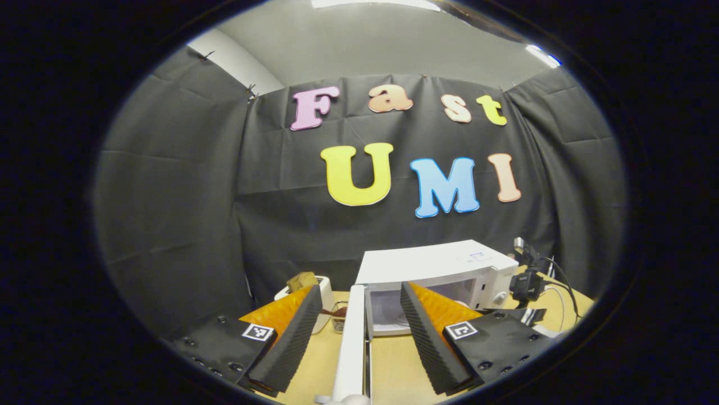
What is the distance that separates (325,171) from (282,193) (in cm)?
24.2

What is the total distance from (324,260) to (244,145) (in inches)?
33.24

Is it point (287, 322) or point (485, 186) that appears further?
point (485, 186)

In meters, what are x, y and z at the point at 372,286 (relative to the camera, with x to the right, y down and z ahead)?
(0.032, 0.215, 0.377)

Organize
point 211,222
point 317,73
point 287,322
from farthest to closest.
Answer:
1. point 317,73
2. point 211,222
3. point 287,322

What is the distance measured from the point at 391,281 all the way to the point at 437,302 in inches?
11.94

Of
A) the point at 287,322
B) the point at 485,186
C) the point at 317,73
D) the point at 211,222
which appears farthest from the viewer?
the point at 317,73

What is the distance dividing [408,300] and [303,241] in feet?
2.445

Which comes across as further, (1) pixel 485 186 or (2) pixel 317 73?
(2) pixel 317 73

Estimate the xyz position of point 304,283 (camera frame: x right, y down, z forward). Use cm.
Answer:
(-17.7, 29.0, 51.6)

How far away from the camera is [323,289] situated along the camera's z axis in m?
0.554

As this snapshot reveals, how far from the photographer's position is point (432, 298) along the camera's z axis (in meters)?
0.109

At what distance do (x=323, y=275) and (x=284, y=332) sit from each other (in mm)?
790

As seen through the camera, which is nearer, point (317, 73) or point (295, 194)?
point (295, 194)

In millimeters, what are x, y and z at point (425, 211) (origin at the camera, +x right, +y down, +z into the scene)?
(316, 37, 802)

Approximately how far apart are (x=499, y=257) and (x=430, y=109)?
3.124 ft

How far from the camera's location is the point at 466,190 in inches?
31.32

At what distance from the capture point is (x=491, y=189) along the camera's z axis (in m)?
0.780

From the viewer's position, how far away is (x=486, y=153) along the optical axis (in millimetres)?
806

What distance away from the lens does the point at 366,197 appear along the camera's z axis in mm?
819

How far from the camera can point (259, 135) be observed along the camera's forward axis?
0.866 metres

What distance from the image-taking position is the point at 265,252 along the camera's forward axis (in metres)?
0.788

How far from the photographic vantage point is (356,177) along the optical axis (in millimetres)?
841
